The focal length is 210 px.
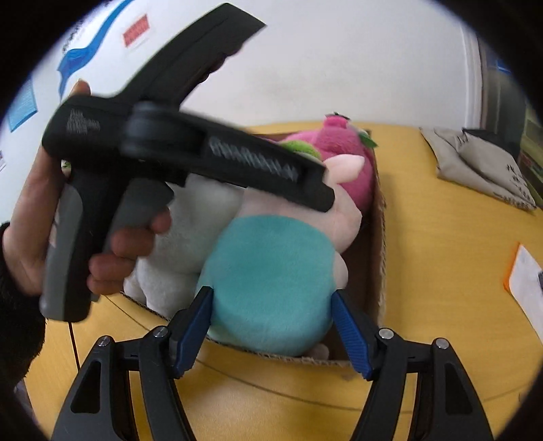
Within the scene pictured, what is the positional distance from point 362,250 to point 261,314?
0.17 metres

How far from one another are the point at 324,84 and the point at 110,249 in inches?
29.93

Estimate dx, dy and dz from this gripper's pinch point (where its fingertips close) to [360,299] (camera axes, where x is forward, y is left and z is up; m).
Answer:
(0.057, -0.085, -0.027)

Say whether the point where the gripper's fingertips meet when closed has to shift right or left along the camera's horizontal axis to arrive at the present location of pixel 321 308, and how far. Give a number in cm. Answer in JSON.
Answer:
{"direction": "right", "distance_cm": 2.6}

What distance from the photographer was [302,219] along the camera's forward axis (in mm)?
125

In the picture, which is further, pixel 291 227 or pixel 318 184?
pixel 291 227

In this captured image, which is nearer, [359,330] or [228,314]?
[359,330]

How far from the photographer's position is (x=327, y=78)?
0.55 m

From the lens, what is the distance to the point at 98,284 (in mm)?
88

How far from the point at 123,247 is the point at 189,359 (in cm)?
6.5

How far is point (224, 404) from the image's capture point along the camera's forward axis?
140 millimetres

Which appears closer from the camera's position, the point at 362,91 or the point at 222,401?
the point at 222,401

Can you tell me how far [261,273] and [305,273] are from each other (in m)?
0.02

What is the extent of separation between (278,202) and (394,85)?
716 millimetres

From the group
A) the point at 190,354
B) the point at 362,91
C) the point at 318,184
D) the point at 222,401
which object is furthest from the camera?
the point at 362,91

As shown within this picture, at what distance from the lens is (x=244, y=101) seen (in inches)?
27.62

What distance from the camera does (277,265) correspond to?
0.11 m

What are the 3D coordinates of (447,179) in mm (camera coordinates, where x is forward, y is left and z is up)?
(297, -347, 108)

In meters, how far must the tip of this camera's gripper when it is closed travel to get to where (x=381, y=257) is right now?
0.08

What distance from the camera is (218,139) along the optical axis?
0.07 meters

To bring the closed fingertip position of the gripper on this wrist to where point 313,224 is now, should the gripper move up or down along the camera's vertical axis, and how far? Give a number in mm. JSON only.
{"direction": "up", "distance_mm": 42}

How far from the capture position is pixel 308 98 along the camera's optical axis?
0.63 meters

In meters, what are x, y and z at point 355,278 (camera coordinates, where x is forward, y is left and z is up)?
(0.206, -0.087, -0.047)

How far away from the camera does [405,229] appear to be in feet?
0.81

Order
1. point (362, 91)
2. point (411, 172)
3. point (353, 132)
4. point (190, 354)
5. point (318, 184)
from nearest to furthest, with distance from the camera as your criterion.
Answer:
point (190, 354)
point (318, 184)
point (353, 132)
point (411, 172)
point (362, 91)

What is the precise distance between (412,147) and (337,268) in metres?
0.51

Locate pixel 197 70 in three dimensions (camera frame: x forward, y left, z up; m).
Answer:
(0.062, 0.031, 0.067)
